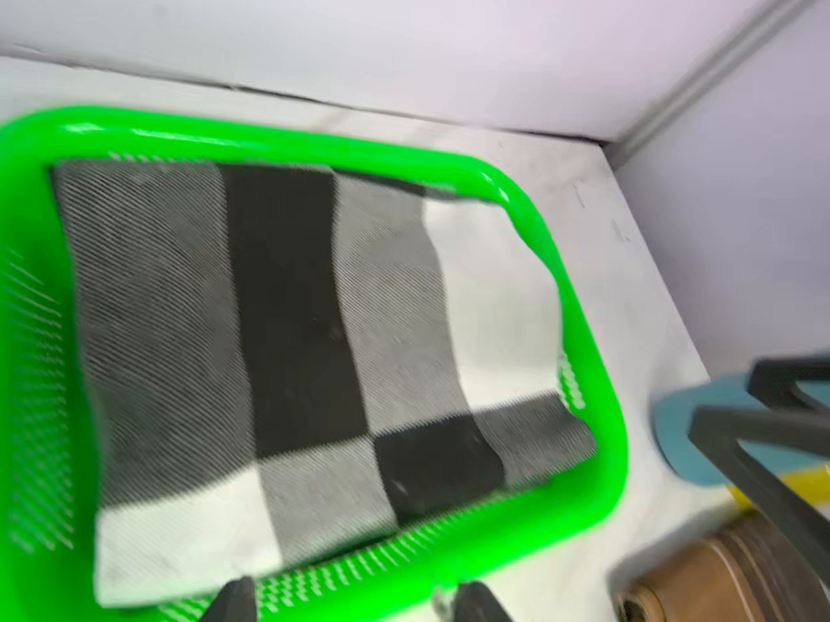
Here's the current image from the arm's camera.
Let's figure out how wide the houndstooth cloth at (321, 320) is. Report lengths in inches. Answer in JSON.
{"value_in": 8.2}
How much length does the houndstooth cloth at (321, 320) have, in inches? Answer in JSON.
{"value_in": 11.8}
